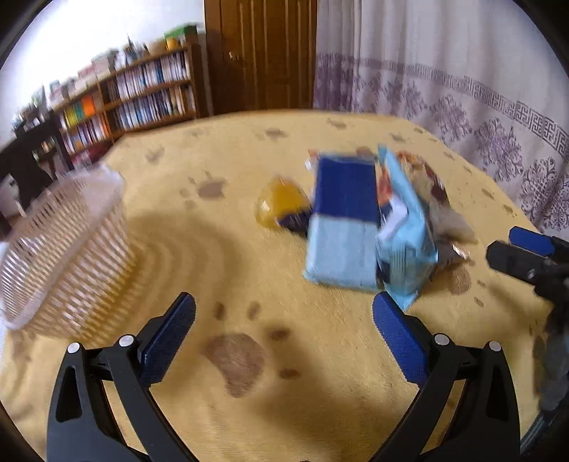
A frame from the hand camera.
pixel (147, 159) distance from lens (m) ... 0.315
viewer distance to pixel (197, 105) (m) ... 1.283
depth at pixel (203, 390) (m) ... 0.105
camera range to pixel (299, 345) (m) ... 0.129
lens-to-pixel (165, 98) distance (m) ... 1.219
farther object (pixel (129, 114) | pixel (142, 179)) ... pixel (129, 114)
